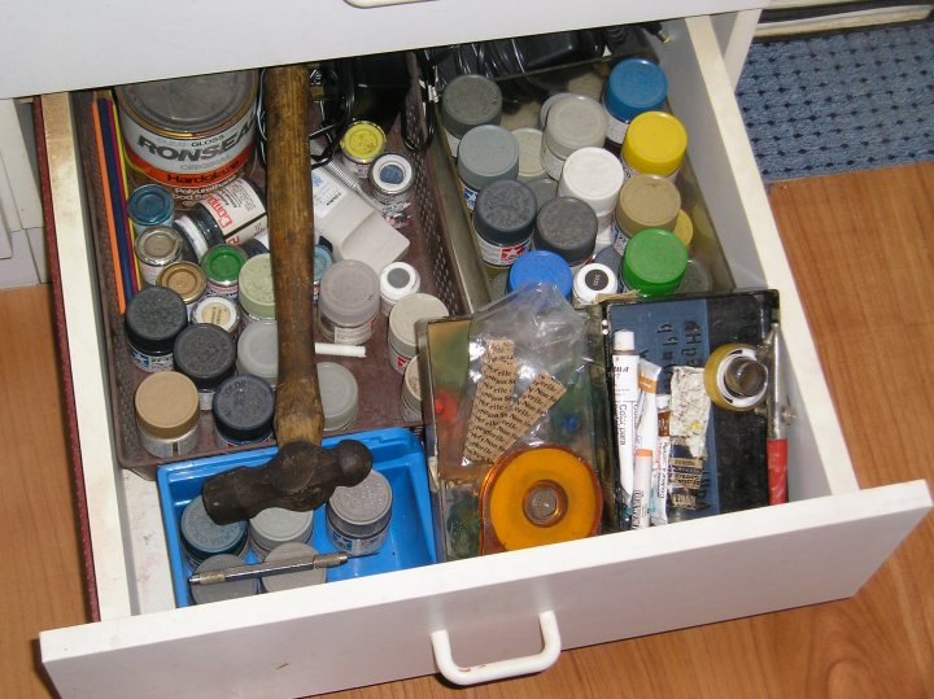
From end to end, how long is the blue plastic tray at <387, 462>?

close to 17.1 centimetres

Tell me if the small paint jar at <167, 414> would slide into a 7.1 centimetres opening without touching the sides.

yes

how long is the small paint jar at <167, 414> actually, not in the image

Around 5.4 centimetres long.

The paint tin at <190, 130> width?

roughly 8.4 centimetres

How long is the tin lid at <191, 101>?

Roughly 8.6 centimetres at its longest.

